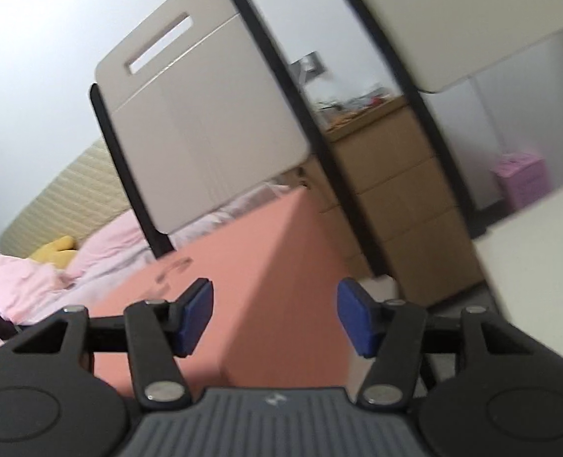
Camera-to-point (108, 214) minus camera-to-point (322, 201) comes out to 55.0 centimeters.
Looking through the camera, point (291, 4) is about 119.5 centimeters away.
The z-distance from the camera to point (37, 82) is 154.9 centimeters.
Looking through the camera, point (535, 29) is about 33.6 centimeters away.
